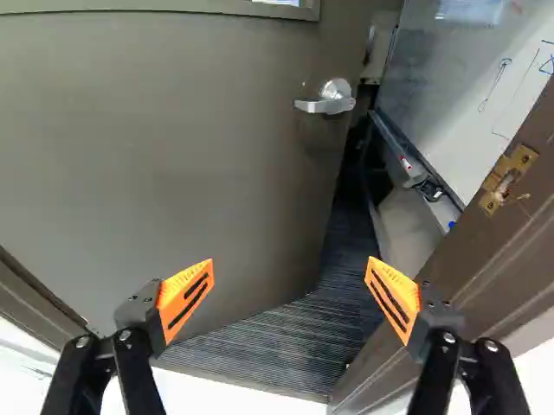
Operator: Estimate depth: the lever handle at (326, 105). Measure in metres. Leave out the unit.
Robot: 0.455
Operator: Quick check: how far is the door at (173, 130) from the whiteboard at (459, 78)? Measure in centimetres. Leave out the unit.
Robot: 96.3
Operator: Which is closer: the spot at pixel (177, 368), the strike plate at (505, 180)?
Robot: strike plate at (505, 180)
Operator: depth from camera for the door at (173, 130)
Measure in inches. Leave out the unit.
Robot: 16.7
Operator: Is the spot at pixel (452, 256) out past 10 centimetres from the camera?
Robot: Yes
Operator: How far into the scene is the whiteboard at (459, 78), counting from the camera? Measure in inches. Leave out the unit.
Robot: 28.7
